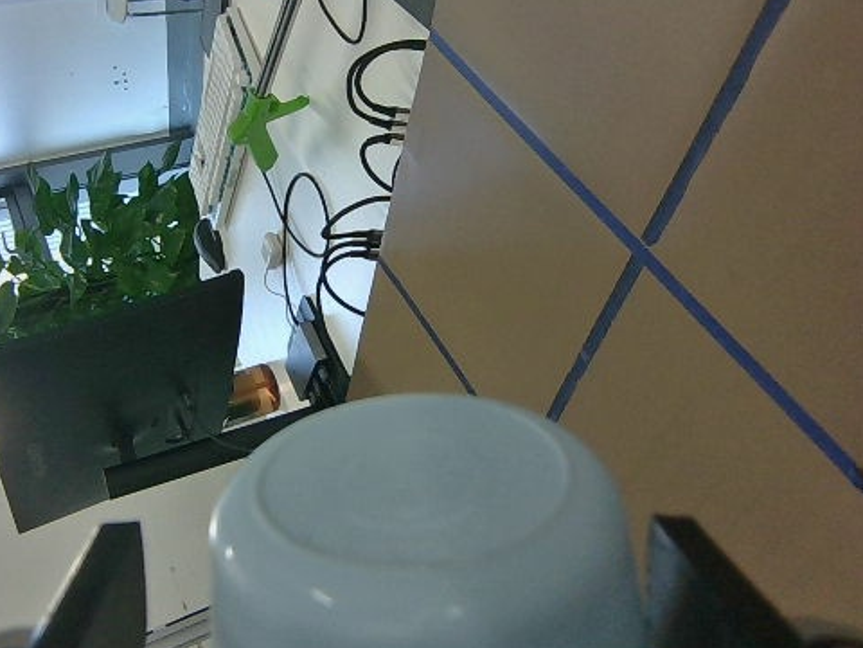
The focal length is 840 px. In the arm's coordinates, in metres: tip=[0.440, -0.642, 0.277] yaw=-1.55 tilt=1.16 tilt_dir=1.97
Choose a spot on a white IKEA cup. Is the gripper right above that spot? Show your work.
White IKEA cup: at (414, 530)
Spot straight below the gripper: right of the picture
Gap right in the picture ≈ 0.035 m (as if seen from straight overhead; perspective puts the point's pixel left of the landing spot)
Gap up in the picture ≈ 0.042 m
Picture right, in the arm's axes = (cos(yaw), sin(yaw)) = (cos(-1.55), sin(-1.55)) = (0.021, -1.000)
Picture up, in the arm's axes = (-sin(yaw), cos(yaw)) = (1.000, 0.021)
Move = gap right × picture right + gap up × picture up = 0.035 × (0.021, -1.000) + 0.042 × (1.000, 0.021) = (0.043, -0.034) m
New position = tip + move = (0.440, -0.642) + (0.043, -0.034) = (0.483, -0.676) m
Distance to move = √(0.043² + (-0.034)²) = 0.055 m
Lined up (within 0.02 m)? 0.055 ≥ 0.02, so no
